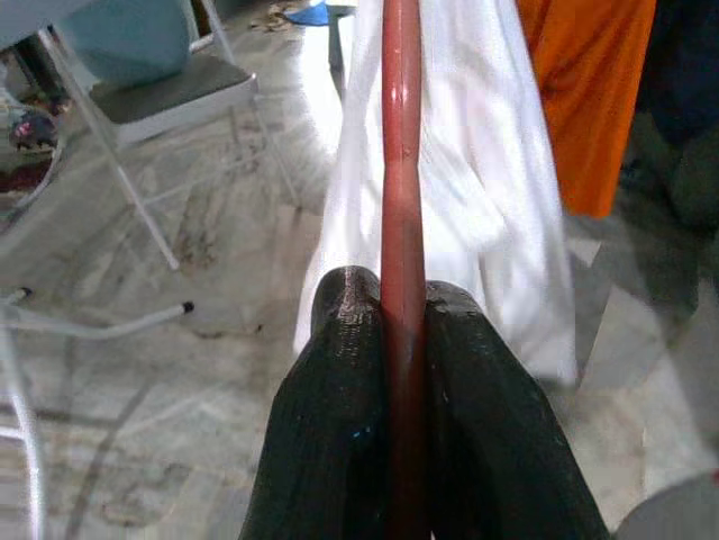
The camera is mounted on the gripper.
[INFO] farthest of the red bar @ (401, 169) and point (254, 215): point (254, 215)
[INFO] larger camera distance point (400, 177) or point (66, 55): point (66, 55)
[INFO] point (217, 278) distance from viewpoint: 1.20 meters
